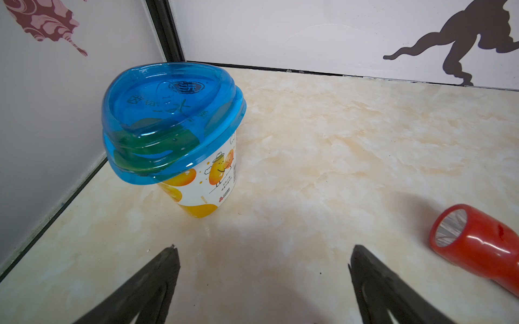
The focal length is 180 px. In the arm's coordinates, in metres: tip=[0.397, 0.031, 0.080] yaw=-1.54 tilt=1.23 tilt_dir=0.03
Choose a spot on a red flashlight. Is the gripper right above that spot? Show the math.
Red flashlight: at (469, 238)
Spot straight below the gripper: (260, 287)
Error right in the image ≈ 0.155 m
Error up in the image ≈ 0.022 m
Image right, in the arm's axes = (cos(yaw), sin(yaw)) = (cos(-1.54), sin(-1.54)) = (0.031, -1.000)
Image up, in the arm's axes = (-sin(yaw), cos(yaw)) = (1.000, 0.031)
Move = error right * image right + error up * image up = 0.155 * (0.031, -1.000) + 0.022 * (1.000, 0.031) = (0.027, -0.154) m
New position = tip + move = (0.397, 0.031) + (0.027, -0.154) = (0.424, -0.123) m
Distance to move = sqrt(0.027^2 + (-0.154)^2) = 0.156 m
Lined up (within 0.02 m)? 0.156 >= 0.02, so no
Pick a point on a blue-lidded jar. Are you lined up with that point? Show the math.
Blue-lidded jar: at (173, 107)
Spot straight below the gripper: (260, 287)
Error right in the image ≈ -0.056 m
Error up in the image ≈ 0.072 m
Image right, in the arm's axes = (cos(yaw), sin(yaw)) = (cos(-1.54), sin(-1.54)) = (0.031, -1.000)
Image up, in the arm's axes = (-sin(yaw), cos(yaw)) = (1.000, 0.031)
Move = error right * image right + error up * image up = -0.056 * (0.031, -1.000) + 0.072 * (1.000, 0.031) = (0.070, 0.058) m
New position = tip + move = (0.397, 0.031) + (0.070, 0.058) = (0.467, 0.089) m
Distance to move = sqrt(0.070^2 + 0.058^2) = 0.091 m
Lined up (within 0.02 m)? 0.091 >= 0.02, so no
